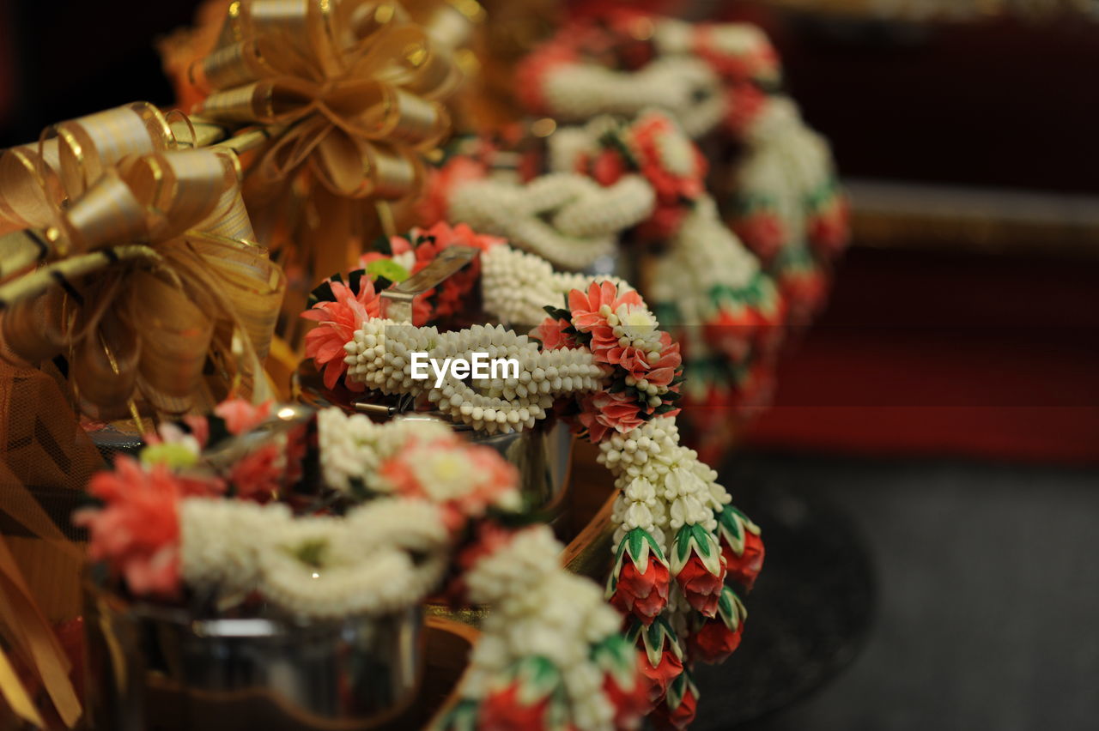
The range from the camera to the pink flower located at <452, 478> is 52.6cm.
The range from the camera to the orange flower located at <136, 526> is 51.1cm.
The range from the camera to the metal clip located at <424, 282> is 67.9cm.
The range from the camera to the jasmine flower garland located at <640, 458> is 63.1cm.
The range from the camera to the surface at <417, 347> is 62.6cm.
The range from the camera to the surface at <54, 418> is 66.4cm.
